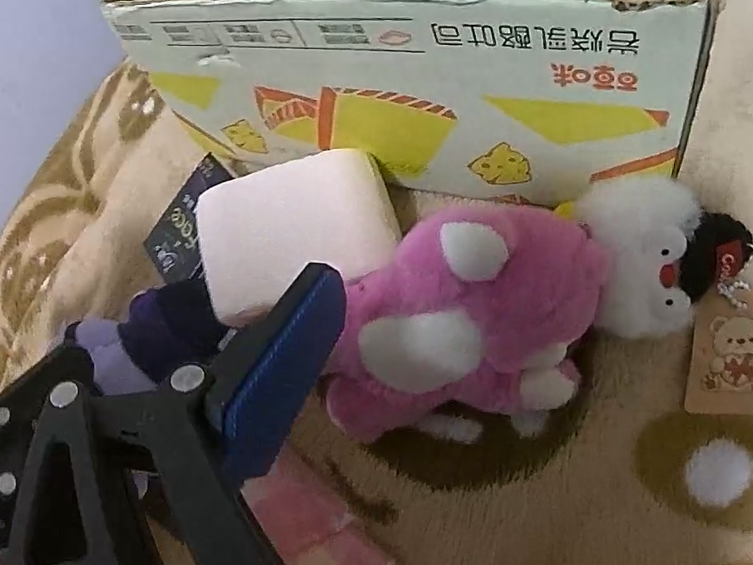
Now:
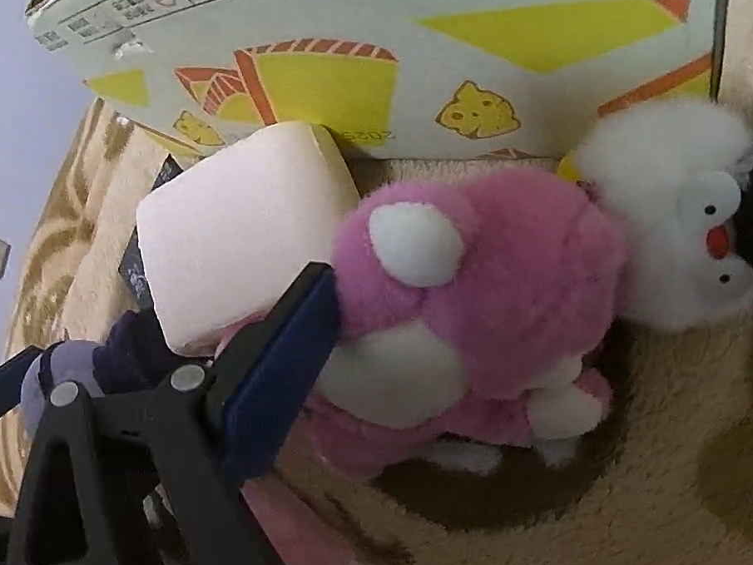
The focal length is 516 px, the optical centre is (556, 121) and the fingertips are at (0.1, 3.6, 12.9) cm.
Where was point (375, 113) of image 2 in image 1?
[422, 153]
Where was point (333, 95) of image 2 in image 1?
[392, 134]
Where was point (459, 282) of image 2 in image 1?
[499, 280]
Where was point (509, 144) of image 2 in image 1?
[517, 191]
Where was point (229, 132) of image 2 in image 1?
[278, 145]
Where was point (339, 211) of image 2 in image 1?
[387, 222]
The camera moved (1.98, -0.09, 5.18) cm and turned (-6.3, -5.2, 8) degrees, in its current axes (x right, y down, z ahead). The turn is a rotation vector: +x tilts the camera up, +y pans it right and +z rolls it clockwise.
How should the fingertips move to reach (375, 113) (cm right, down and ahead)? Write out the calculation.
In image 1: (422, 153)
Lens distortion: small
With the camera's turn undone = (422, 153) rotated by (6.3, 5.2, -8) degrees = (473, 111)
Shift in x = 473 − 375 = 98 px
Pixels from centre = 473 − 556 = -83 px
Depth = (focal length × move right − pixels from centre × move ahead) ÷ shift = (516 × 1.98 − (-83) × 5.18) ÷ 98 = (1021.68 − (-429.94)) ÷ 98 = 1451.62 ÷ 98 = 14.8 cm
Right of the camera ≈ -5.4 cm
Down from the camera ≈ -0.2 cm
Offset = (right, down, depth) − fingertips = (-5.4, -0.2, 14.8) − (0.1, 3.6, 12.9) = (-5.5, -3.8, 1.9) cm
Between the fingers? no
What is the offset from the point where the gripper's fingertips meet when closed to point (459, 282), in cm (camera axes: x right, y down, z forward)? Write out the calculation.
In image 1: (499, 280)
Lens distortion: small
With the camera's turn undone = (499, 280) rotated by (6.3, 5.2, -8) degrees = (565, 222)
Shift in x = 565 − 459 = 106 px
Pixels from centre = 565 − 556 = 9 px
Depth = (focal length × move right − pixels from centre × move ahead) ÷ shift = (516 × 1.98 − 9 × 5.18) ÷ 106 = (1021.68 − 46.62) ÷ 106 = 975.06 ÷ 106 = 9.2 cm
Right of the camera ≈ -1.8 cm
Down from the camera ≈ 3.0 cm
Offset = (right, down, depth) − fingertips = (-1.8, 3.0, 9.2) − (0.1, 3.6, 12.9) = (-1.9, -0.6, -3.7) cm
Between the fingers? maybe
